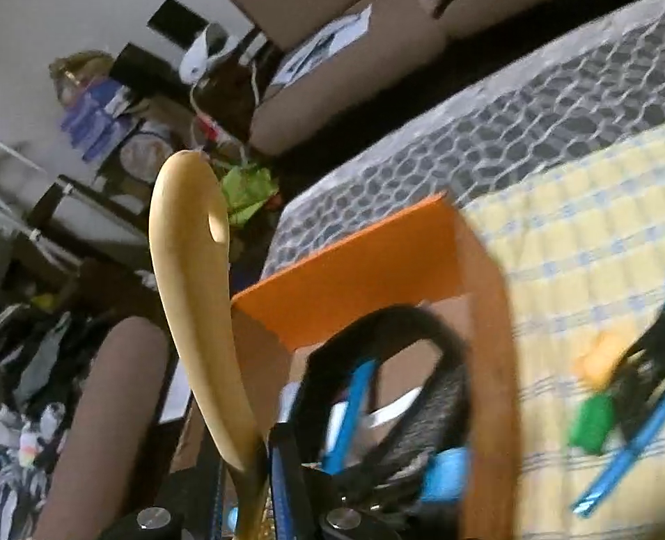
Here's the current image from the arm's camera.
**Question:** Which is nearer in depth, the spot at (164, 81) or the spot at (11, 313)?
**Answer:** The spot at (11, 313).

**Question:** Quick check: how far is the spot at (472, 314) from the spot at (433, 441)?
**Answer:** 7.6 centimeters.

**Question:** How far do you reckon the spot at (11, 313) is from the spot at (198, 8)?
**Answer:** 136.6 centimeters.

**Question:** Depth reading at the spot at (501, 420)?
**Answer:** 20.7 centimeters.

